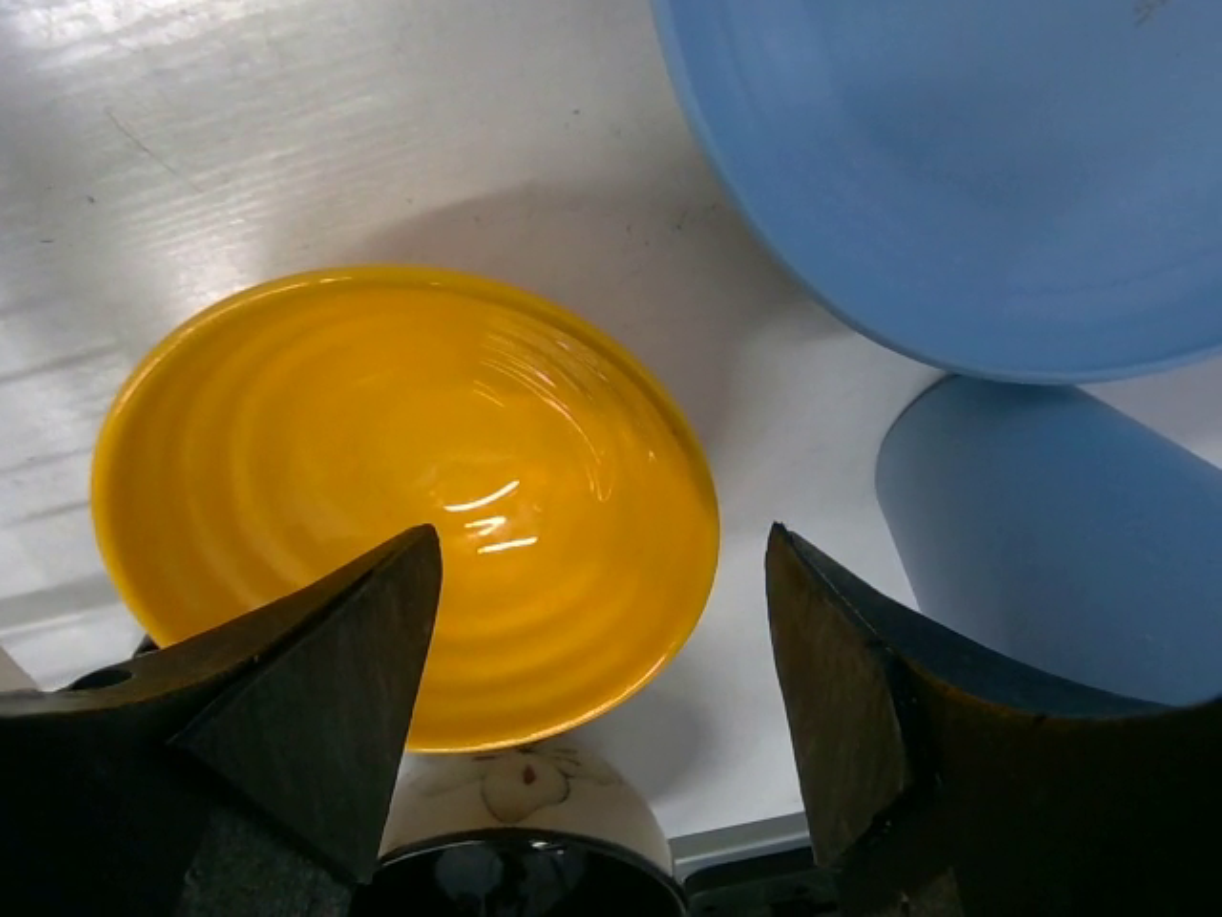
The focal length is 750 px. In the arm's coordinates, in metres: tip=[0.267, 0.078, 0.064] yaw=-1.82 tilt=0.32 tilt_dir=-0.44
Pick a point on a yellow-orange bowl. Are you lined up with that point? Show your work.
Yellow-orange bowl: pixel (337, 409)
Going straight down, the gripper lands at: (594, 439)
Error right in the picture ≈ -0.060 m
Error up in the picture ≈ 0.012 m
Picture right, in the arm's axes = (cos(yaw), sin(yaw)) = (cos(-1.82), sin(-1.82)) = (-0.247, -0.969)
Picture up, in the arm's axes = (-sin(yaw), cos(yaw)) = (0.969, -0.247)
Move = error right * picture right + error up * picture up = -0.060 * (-0.247, -0.969) + 0.012 * (0.969, -0.247) = (0.026, 0.055) m
Target = tip + move = (0.267, 0.078) + (0.026, 0.055) = (0.293, 0.133) m
Distance to move = sqrt(0.026^2 + 0.055^2) = 0.061 m
Lined up (within 0.02 m)? 0.061 >= 0.02, so no
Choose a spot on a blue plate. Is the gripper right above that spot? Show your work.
Blue plate: pixel (986, 176)
Going straight down, the gripper lands at: (594, 439)
Error right in the picture ≈ 0.089 m
Error up in the picture ≈ 0.059 m
Picture right, in the arm's axes = (cos(yaw), sin(yaw)) = (cos(-1.82), sin(-1.82)) = (-0.247, -0.969)
Picture up, in the arm's axes = (-sin(yaw), cos(yaw)) = (0.969, -0.247)
Move = error right * picture right + error up * picture up = 0.089 * (-0.247, -0.969) + 0.059 * (0.969, -0.247) = (0.035, -0.101) m
Target = tip + move = (0.267, 0.078) + (0.035, -0.101) = (0.302, -0.023) m
Distance to move = sqrt(0.035^2 + (-0.101)^2) = 0.107 m
Lined up (within 0.02 m)? 0.107 >= 0.02, so no
